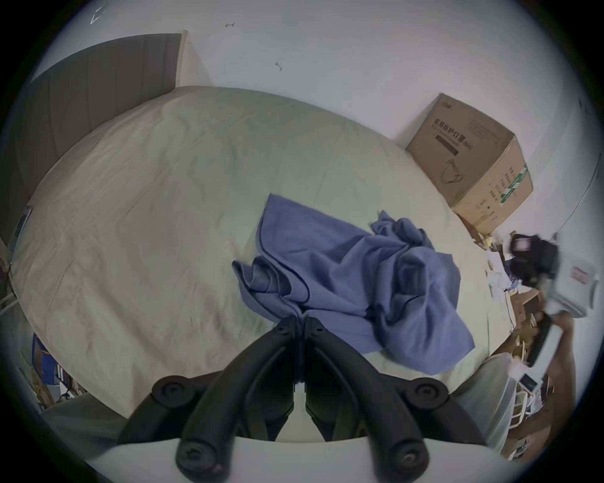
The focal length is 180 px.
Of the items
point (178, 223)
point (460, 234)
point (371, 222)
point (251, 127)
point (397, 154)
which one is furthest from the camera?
point (397, 154)

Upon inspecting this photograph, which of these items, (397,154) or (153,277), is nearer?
(153,277)

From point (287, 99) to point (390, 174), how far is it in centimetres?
66.5

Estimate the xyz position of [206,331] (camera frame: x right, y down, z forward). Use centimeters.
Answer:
(-8.9, 8.3, 13.7)

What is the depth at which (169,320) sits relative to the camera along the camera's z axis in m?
0.128

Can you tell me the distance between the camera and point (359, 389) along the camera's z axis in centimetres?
4.7

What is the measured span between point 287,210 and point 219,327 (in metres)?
0.176

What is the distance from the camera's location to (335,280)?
0.202 meters

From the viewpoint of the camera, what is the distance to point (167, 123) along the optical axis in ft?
1.015

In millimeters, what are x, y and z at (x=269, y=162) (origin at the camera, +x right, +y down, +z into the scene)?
(-62, -152, 314)

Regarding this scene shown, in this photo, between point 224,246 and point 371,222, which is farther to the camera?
point 371,222

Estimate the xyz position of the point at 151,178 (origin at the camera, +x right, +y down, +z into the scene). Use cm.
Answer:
(-24.1, -10.3, 20.7)

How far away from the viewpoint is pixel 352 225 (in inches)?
10.85

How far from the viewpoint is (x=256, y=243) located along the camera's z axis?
0.208 metres

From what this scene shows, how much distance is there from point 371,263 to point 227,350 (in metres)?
0.205

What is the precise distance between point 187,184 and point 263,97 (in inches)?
28.15

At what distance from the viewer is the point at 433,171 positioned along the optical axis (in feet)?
2.443

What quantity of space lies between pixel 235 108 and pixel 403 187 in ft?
1.982

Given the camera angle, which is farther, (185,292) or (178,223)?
(178,223)

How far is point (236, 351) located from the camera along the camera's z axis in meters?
0.137

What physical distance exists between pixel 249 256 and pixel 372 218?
234mm

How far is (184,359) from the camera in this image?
11.5 cm

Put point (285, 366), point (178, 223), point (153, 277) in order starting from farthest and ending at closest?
point (178, 223), point (153, 277), point (285, 366)
